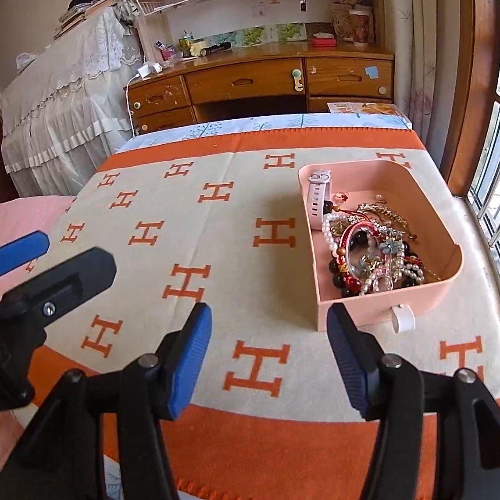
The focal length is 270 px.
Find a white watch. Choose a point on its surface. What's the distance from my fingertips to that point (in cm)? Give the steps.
Where the fingertips would meet: pixel (271, 312), depth ≈ 12.9 cm
White watch: pixel (320, 180), depth ≈ 25.3 cm
Forward = object depth - fingertip depth = 25.3 - 12.9 = 12.4 cm
Right of the fingertips ≈ 4.9 cm
Down from the fingertips ≈ -9.3 cm
Distance = sqrt(forward^2 + right^2 + down^2) = sqrt(12.4^2 + 4.9^2 + (-9.3)^2) = 16.3 cm
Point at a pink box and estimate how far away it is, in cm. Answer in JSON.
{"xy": [366, 178], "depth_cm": 30.5}
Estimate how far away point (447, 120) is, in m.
0.69
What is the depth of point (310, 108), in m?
0.95
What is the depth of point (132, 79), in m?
1.00
